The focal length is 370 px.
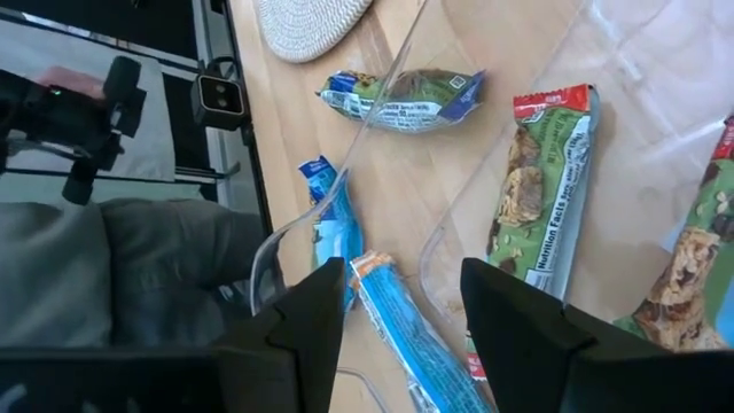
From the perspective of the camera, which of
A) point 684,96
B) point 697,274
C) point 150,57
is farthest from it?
point 150,57

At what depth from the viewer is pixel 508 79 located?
193 millimetres

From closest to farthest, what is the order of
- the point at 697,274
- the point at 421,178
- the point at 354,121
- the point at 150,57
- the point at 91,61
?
the point at 697,274, the point at 421,178, the point at 354,121, the point at 91,61, the point at 150,57

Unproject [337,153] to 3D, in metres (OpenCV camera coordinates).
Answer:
(-0.024, -0.044, 0.289)

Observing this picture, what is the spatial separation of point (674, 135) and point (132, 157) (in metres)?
2.383

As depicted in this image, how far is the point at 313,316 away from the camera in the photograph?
0.068m

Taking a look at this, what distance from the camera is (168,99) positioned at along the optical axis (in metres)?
2.333

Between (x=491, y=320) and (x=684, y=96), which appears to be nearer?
(x=491, y=320)

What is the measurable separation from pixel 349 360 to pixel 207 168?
7.602 ft

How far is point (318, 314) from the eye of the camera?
69 millimetres

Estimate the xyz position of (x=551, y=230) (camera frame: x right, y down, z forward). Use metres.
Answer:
(0.076, 0.009, 0.154)

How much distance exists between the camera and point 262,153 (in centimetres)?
37.3

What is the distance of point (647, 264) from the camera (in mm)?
145

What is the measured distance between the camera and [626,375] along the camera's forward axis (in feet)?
0.156

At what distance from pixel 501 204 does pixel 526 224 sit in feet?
0.047

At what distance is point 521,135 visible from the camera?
0.163 m

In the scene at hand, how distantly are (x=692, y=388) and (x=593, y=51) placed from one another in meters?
0.168

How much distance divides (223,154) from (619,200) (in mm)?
2507

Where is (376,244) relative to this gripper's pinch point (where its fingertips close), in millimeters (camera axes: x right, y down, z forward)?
(-5, 6, 145)

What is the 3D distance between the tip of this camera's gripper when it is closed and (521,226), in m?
0.075

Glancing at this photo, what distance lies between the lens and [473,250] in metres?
0.202

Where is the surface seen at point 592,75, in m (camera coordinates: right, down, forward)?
(0.100, -0.060, 0.165)

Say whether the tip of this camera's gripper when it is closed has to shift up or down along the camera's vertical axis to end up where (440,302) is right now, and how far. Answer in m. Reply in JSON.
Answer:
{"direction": "down", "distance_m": 0.035}

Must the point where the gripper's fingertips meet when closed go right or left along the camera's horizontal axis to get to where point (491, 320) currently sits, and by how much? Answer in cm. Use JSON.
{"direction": "right", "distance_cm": 1.8}

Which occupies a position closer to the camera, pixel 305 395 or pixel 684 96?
pixel 305 395

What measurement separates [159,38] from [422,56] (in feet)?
9.403

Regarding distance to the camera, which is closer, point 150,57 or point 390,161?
point 390,161
